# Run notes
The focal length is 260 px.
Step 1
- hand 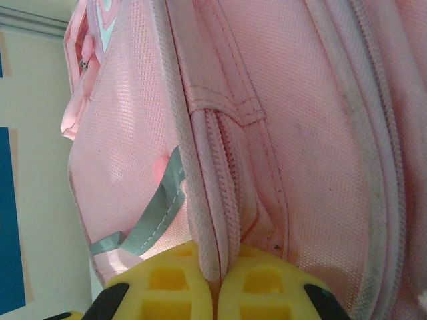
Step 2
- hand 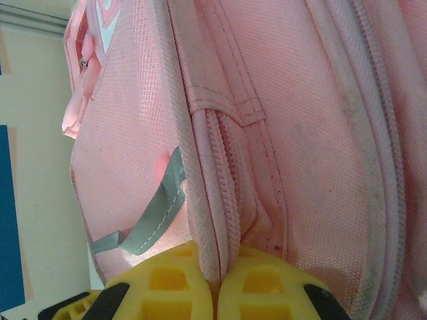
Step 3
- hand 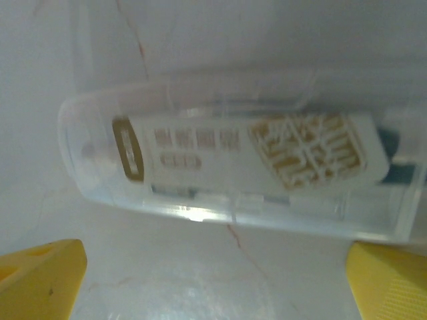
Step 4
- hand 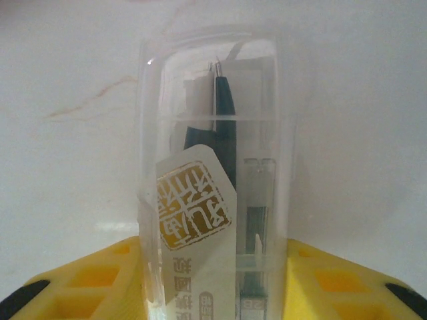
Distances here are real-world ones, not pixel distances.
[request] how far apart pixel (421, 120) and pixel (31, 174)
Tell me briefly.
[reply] 15 centimeters
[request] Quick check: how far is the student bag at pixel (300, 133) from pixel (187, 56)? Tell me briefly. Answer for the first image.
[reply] Approximately 4 centimeters.
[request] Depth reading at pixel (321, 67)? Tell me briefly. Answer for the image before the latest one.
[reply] Looks like 7 centimeters.
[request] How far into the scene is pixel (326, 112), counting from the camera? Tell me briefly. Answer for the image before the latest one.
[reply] Close to 7 centimeters.
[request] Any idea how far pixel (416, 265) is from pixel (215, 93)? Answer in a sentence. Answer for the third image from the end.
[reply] I'd say 8 centimeters.
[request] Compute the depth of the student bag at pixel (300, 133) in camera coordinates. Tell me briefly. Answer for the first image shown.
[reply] About 9 centimeters from the camera.
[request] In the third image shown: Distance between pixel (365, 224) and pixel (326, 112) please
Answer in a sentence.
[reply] I get 4 centimeters.
